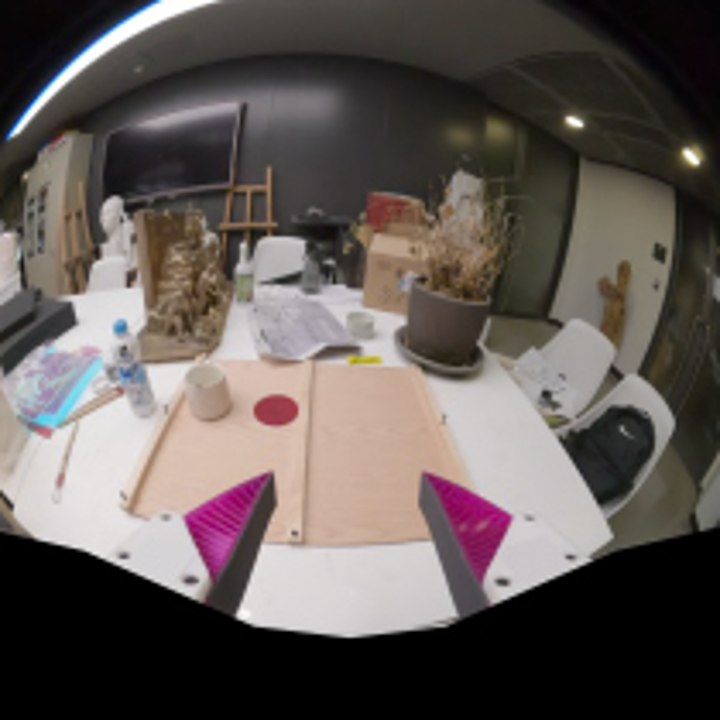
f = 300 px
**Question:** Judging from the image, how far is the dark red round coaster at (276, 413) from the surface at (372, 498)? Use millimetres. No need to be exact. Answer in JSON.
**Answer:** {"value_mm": 256}

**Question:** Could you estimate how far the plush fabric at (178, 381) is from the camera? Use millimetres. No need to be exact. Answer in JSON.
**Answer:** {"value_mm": null}

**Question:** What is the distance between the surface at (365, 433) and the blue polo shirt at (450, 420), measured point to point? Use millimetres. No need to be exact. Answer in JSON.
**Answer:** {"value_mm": null}

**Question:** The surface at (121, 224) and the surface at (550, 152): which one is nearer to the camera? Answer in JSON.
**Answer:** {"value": "surface at (121, 224)"}

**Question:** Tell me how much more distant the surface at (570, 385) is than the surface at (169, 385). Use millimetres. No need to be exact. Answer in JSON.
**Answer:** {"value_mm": 672}

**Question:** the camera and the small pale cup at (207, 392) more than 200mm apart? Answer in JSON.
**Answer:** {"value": true}

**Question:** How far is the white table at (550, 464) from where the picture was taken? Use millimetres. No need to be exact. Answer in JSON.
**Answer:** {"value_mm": 515}

